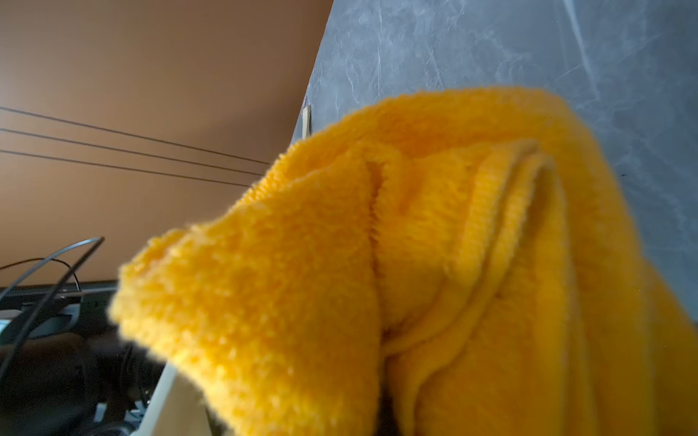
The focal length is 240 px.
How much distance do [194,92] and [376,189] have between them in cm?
59.7

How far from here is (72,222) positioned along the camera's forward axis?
53.2cm

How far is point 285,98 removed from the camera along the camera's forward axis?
2.017ft

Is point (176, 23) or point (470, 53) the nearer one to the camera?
point (470, 53)

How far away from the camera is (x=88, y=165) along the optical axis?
496 millimetres

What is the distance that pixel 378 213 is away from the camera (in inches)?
2.92

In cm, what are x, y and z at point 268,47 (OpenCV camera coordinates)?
(-16.2, -34.1, 54.0)

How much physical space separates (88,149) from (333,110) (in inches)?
19.27

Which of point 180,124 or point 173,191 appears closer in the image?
point 180,124

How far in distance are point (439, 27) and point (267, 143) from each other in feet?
1.557

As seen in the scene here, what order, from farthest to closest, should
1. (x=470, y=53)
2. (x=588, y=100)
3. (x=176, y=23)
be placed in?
(x=176, y=23) → (x=470, y=53) → (x=588, y=100)

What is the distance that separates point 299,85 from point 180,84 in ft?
0.842

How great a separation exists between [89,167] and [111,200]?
7.7 cm

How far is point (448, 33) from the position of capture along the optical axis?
0.297m

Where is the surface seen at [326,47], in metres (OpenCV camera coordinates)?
(-0.033, -0.328, 0.520)

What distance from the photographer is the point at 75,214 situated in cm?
52.7

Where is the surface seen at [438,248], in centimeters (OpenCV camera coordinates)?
(2.8, 0.9, 7.0)

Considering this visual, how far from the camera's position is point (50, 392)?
0.132m

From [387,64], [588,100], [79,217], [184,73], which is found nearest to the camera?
[588,100]

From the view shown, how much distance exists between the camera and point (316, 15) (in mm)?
552

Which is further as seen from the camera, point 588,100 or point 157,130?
point 157,130

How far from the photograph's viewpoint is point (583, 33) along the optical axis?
0.201m

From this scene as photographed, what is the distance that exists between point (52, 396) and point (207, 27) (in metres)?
0.562
